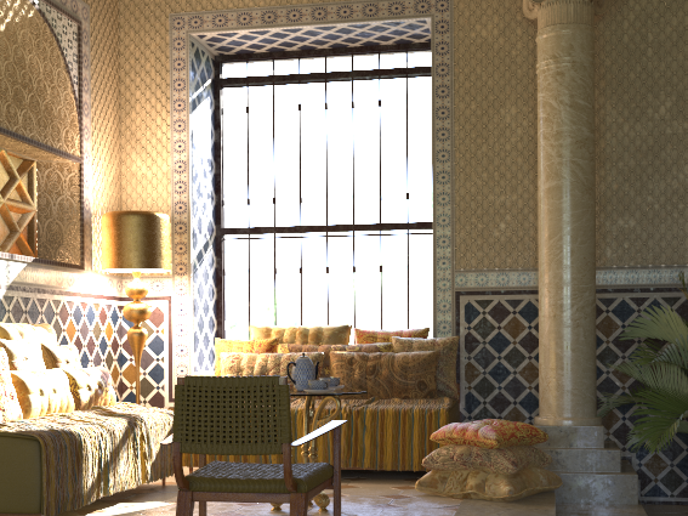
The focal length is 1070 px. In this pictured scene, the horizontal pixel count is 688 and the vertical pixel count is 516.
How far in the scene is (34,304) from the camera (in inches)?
413

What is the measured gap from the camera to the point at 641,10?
38.5 feet

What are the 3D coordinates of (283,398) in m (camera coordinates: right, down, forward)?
(-0.32, 0.74, 5.59)

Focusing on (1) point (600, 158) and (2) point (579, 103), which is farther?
(1) point (600, 158)

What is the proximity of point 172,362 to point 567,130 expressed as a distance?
5131 millimetres

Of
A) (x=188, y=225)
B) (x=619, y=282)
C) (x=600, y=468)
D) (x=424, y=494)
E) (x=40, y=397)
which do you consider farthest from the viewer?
(x=188, y=225)

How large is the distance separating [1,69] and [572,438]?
6.47 m

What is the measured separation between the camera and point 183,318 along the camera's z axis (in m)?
12.5

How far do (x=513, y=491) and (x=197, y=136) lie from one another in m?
6.04

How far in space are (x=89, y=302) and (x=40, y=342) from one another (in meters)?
1.81

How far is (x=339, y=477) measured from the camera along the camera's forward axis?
625 centimetres

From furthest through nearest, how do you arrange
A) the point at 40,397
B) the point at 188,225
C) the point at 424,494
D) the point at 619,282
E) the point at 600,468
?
1. the point at 188,225
2. the point at 619,282
3. the point at 600,468
4. the point at 424,494
5. the point at 40,397

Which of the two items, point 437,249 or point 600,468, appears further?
point 437,249

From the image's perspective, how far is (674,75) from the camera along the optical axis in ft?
38.2

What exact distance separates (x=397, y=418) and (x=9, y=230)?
4.27 metres

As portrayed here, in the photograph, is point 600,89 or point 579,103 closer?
point 579,103

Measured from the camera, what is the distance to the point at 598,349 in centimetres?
1154

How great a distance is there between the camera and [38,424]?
27.1 feet

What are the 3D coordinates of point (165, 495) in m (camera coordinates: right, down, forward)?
(-1.62, 2.16, 9.61)

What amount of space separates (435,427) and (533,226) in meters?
2.65

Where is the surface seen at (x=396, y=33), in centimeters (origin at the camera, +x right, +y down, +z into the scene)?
(60, -259, 1277)

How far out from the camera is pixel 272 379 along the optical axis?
5.61 metres

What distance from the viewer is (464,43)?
12.1 m
